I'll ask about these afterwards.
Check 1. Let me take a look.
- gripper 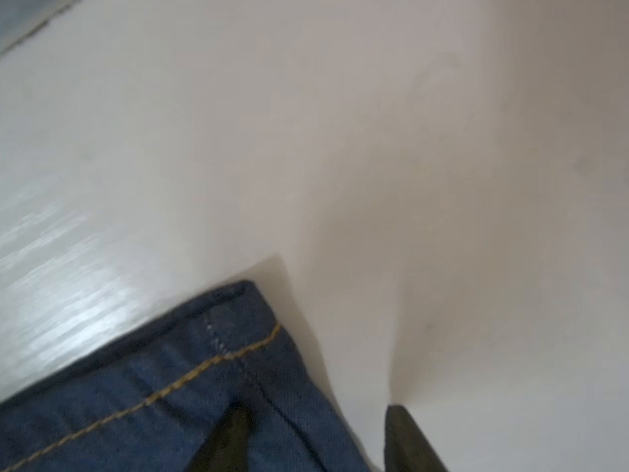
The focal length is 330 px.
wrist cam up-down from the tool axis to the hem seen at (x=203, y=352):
Up: 2.3 centimeters.
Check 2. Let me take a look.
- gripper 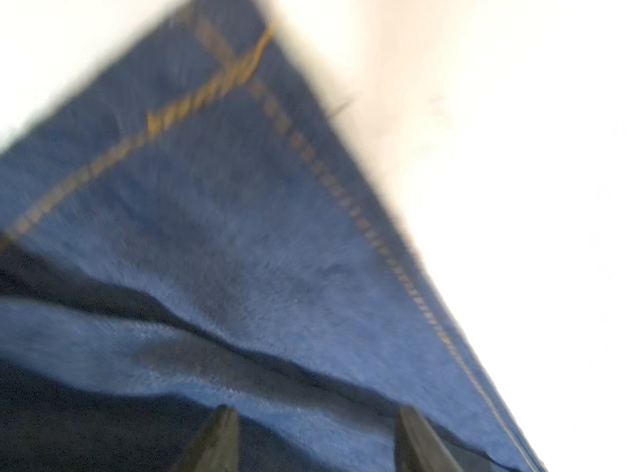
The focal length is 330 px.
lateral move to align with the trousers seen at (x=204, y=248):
Left: 3.1 centimeters.
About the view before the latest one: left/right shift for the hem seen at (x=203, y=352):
Left: 2.9 centimeters.
